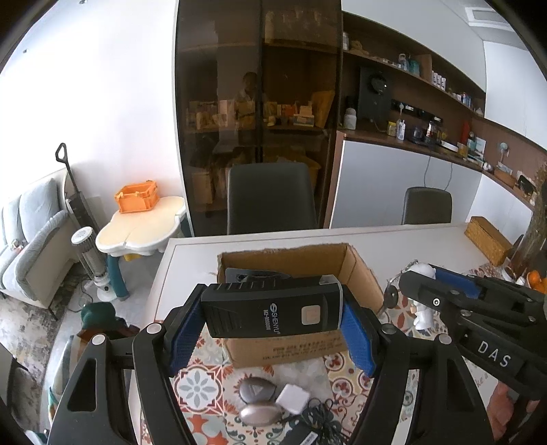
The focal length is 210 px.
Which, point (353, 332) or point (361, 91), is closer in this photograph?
point (353, 332)

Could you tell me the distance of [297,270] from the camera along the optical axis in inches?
14.55

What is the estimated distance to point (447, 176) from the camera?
1055 mm

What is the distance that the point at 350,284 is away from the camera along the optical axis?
0.360 metres

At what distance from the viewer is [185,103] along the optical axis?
86.2 cm

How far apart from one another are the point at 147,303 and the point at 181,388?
218 mm

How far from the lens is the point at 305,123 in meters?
1.031

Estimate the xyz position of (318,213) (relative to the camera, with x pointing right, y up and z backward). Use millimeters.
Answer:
(309, 128, -1364)

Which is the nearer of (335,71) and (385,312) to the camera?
(385,312)

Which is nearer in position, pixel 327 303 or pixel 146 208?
pixel 327 303

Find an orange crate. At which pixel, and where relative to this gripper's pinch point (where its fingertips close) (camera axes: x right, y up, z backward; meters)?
(137,197), offset (-0.873, 0.265, -1.025)

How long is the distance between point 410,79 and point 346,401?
188.6cm

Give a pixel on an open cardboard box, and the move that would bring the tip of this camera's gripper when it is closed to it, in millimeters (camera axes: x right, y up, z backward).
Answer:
[359, 267], offset (149, -24, -199)

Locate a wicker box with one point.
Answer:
(489, 245)

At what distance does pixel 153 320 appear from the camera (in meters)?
0.370

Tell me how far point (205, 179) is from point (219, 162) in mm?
131

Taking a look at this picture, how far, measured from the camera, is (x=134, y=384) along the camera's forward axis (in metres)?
0.243

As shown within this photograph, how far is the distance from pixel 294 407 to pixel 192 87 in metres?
1.233

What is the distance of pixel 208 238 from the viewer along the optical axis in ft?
2.013

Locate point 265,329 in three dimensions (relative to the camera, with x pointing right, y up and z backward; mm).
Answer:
(-3, -48, -97)
